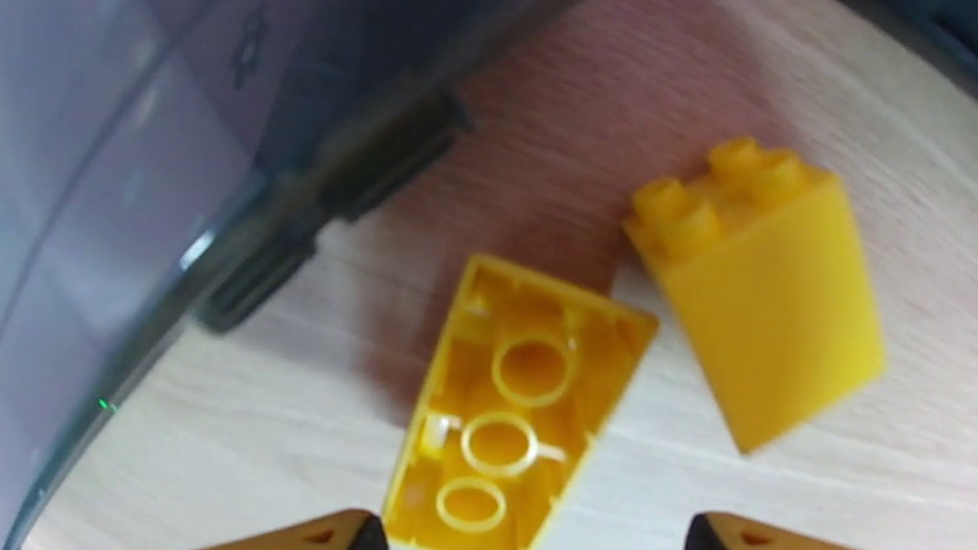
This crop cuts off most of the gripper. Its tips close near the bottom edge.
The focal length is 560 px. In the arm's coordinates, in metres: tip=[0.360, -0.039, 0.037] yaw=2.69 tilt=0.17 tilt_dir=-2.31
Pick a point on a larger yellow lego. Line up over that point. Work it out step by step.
Larger yellow lego: pixel (751, 248)
Where the gripper would land: (541, 503)
Gap right in the image ≈ 0.028 m
Gap up in the image ≈ 0.055 m
Image right, in the arm's axes = (cos(yaw), sin(yaw)) = (cos(2.69), sin(2.69)) = (-0.900, 0.436)
Image up, in the arm's axes = (-sin(yaw), cos(yaw)) = (-0.436, -0.900)
Move = gap right * image right + gap up * image up = 0.028 * (-0.900, 0.436) + 0.055 * (-0.436, -0.900) = (-0.049, -0.037) m
Target = tip + move = (0.360, -0.039) + (-0.049, -0.037) = (0.311, -0.076) m
Length of the move = sqrt((-0.049)^2 + (-0.037)^2) = 0.061 m
Lined up before the move (within 0.02 m)? 0.061 >= 0.02, so no
